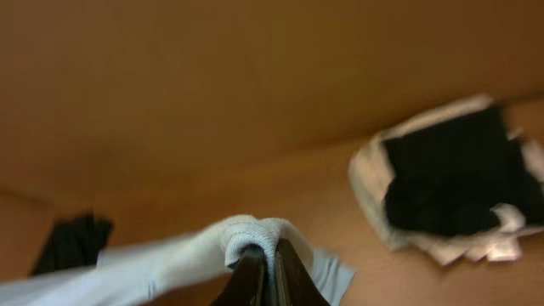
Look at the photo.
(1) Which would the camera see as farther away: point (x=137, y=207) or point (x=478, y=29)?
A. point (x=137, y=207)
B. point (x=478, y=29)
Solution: A.
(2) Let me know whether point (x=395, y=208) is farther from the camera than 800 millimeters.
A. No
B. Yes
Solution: A.
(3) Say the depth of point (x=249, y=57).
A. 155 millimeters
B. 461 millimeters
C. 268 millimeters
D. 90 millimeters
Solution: B.
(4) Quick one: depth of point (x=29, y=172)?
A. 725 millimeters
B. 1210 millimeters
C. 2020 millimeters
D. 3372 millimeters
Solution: A.
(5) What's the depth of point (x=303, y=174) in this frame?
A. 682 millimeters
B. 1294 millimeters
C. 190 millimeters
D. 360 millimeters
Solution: A.
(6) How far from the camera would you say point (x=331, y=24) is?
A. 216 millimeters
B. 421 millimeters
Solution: B.
